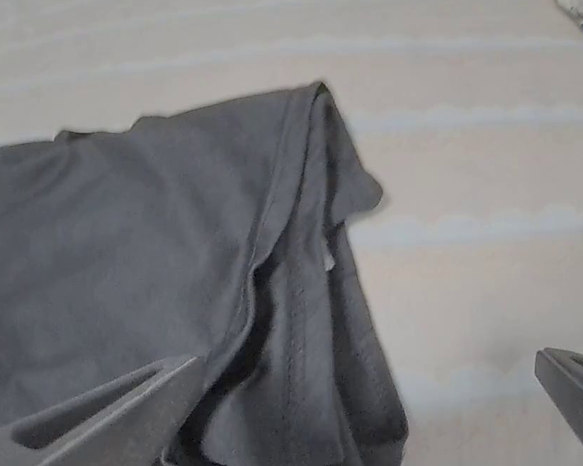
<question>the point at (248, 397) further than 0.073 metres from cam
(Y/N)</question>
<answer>Y</answer>
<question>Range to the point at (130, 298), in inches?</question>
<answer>6.6 inches</answer>
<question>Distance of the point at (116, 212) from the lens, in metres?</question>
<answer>0.189 metres</answer>
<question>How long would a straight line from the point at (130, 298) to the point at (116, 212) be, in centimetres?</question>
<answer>4.8 centimetres</answer>
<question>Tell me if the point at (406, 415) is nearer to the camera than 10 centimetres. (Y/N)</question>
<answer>N</answer>
